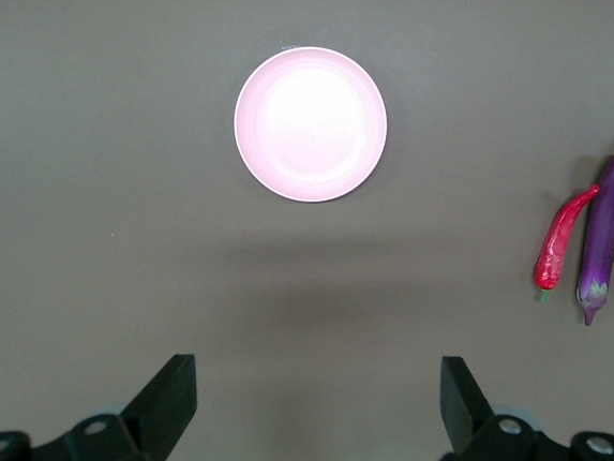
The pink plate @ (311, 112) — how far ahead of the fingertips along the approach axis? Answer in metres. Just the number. 0.41
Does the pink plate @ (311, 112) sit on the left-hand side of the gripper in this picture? yep
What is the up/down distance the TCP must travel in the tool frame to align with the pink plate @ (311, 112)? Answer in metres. up: 0.16
